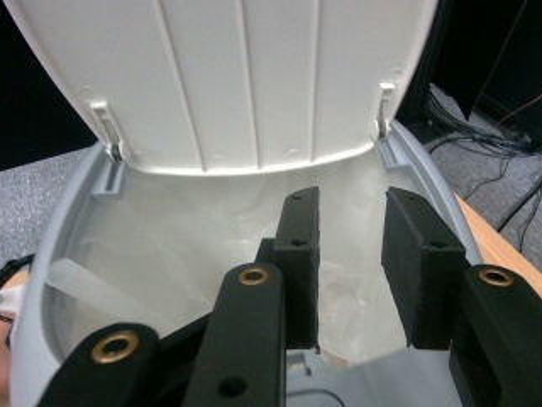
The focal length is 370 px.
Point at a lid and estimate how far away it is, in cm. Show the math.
Pixel: (232, 87)
Endpoints: (60, 87), (405, 87)
Span in pixels = 405 - 60 = 345 px
True span: about 16.5 cm
Depth = focal length * true span / span in pixels = 370 * 16.5 / 345 = 17.7 cm
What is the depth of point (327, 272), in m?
0.330
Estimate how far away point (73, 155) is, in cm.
140.2
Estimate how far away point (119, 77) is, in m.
0.167
